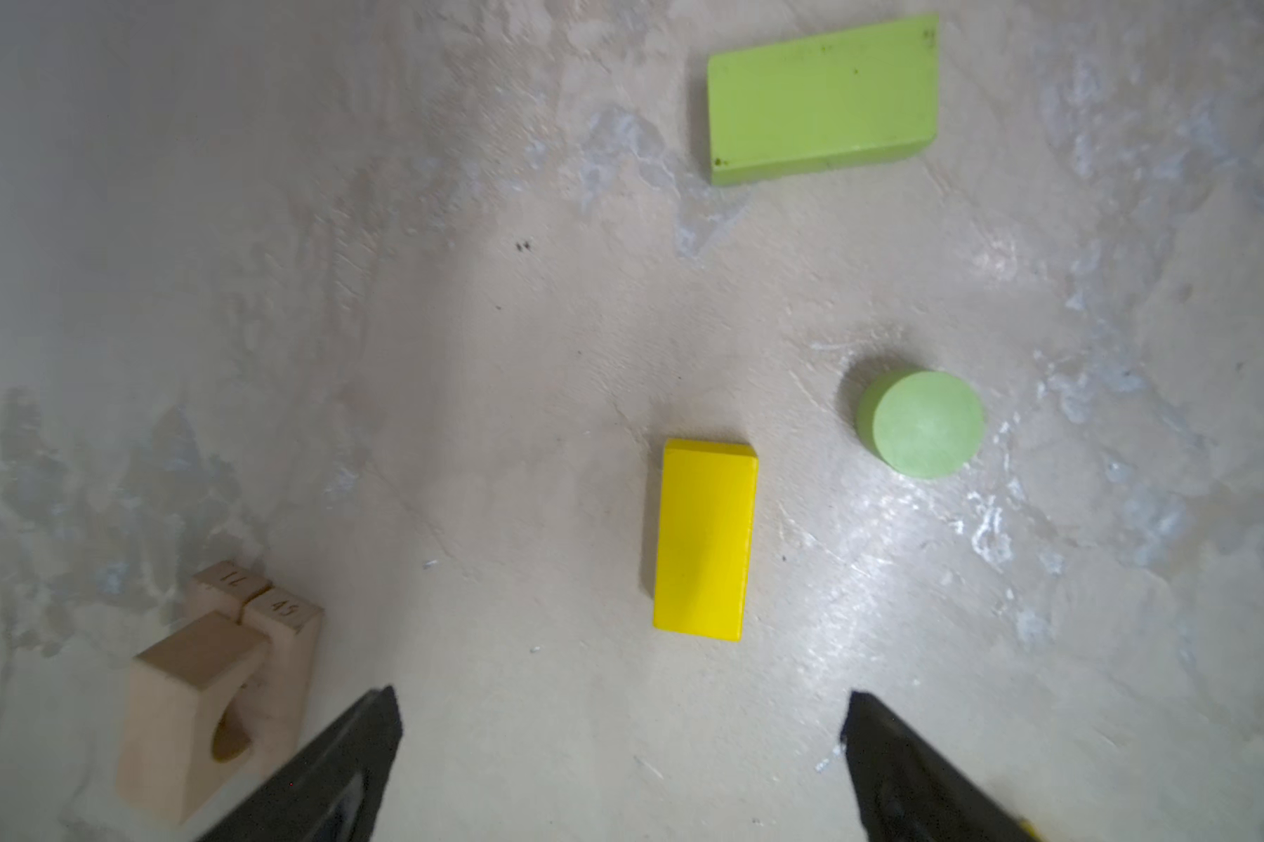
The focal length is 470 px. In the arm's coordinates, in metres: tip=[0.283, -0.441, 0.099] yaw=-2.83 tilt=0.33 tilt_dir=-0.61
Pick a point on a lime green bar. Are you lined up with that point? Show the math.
Lime green bar: at (826, 100)
Spot straight below the gripper: (655, 529)
Error right in the picture ≈ 0.045 m
Error up in the picture ≈ 0.121 m
Picture right, in the arm's axes = (cos(yaw), sin(yaw)) = (cos(-2.83), sin(-2.83)) = (-0.952, -0.307)
Picture up, in the arm's axes = (-sin(yaw), cos(yaw)) = (0.307, -0.952)
Move = error right · picture right + error up · picture up = 0.045 · (-0.952, -0.307) + 0.121 · (0.307, -0.952) = (-0.006, -0.129) m
Target = tip + move = (0.283, -0.441) + (-0.006, -0.129) = (0.277, -0.570) m
Length of the move = √((-0.006)² + (-0.129)²) = 0.129 m
Lined up (within 0.02 m)? 0.129 ≥ 0.02, so no
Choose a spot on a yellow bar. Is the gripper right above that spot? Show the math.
Yellow bar: at (710, 475)
Spot straight below the gripper: (655, 529)
Error right in the picture ≈ 0.017 m
Error up in the picture ≈ 0.019 m
Picture right, in the arm's axes = (cos(yaw), sin(yaw)) = (cos(-2.83), sin(-2.83)) = (-0.952, -0.307)
Picture up, in the arm's axes = (-sin(yaw), cos(yaw)) = (0.307, -0.952)
Move = error right · picture right + error up · picture up = 0.017 · (-0.952, -0.307) + 0.019 · (0.307, -0.952) = (-0.010, -0.023) m
Target = tip + move = (0.283, -0.441) + (-0.010, -0.023) = (0.273, -0.464) m
Length of the move = √((-0.010)² + (-0.023)²) = 0.025 m
Lined up (within 0.02 m)? 0.025 ≥ 0.02, so no
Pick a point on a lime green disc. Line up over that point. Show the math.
Lime green disc: at (920, 410)
Spot straight below the gripper: (655, 529)
Error right in the picture ≈ 0.077 m
Error up in the picture ≈ 0.040 m
Picture right, in the arm's axes = (cos(yaw), sin(yaw)) = (cos(-2.83), sin(-2.83)) = (-0.952, -0.307)
Picture up, in the arm's axes = (-sin(yaw), cos(yaw)) = (0.307, -0.952)
Move = error right · picture right + error up · picture up = 0.077 · (-0.952, -0.307) + 0.040 · (0.307, -0.952) = (-0.061, -0.062) m
Target = tip + move = (0.283, -0.441) + (-0.061, -0.062) = (0.222, -0.503) m
Length of the move = √((-0.061)² + (-0.062)²) = 0.087 m
Lined up already (within 0.02 m)? 0.087 ≥ 0.02, so no
